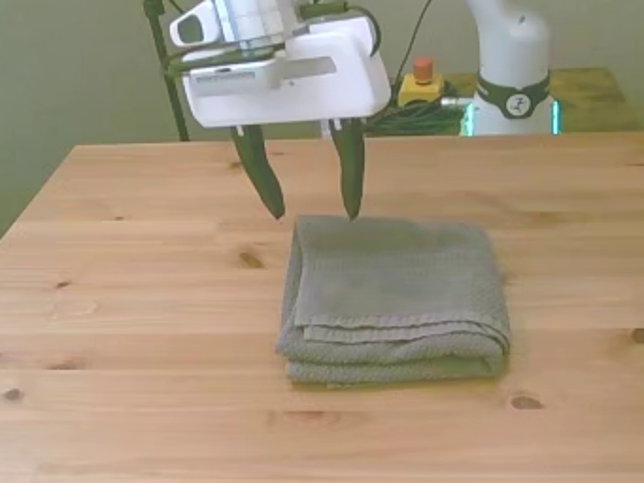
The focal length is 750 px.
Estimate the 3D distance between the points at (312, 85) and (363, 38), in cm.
6.2
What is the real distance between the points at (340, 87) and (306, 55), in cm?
4.0
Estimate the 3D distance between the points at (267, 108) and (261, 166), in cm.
6.9
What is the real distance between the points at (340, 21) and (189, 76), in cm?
16.5
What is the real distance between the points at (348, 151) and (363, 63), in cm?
8.9
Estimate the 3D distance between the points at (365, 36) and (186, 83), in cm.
18.9
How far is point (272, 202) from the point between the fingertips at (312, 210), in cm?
4.1
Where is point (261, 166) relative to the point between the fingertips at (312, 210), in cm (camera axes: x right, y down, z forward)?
-4.8, -4.1, -0.6
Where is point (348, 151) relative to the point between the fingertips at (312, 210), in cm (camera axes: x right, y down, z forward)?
3.8, -5.3, -5.2
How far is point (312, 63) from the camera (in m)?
0.629
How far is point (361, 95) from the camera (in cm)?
61.7
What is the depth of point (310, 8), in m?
0.622
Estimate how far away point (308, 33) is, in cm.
61.7
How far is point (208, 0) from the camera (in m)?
0.620
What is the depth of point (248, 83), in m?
0.664
